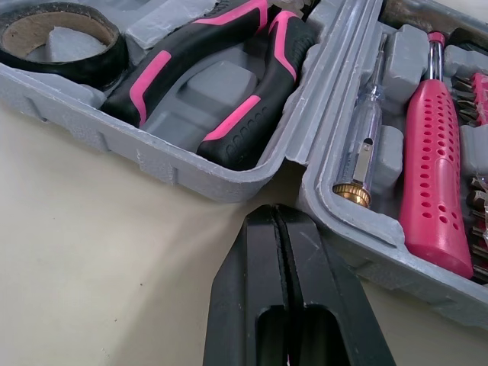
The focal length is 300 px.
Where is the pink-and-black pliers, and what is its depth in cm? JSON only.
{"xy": [255, 128], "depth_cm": 9.7}
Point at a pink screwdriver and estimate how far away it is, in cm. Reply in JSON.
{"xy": [439, 160], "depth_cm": 10.3}
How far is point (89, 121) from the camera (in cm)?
8.5
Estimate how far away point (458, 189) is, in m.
0.10
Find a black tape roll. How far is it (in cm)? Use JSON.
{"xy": [57, 34], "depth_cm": 11.0}
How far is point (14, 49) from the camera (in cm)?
10.1
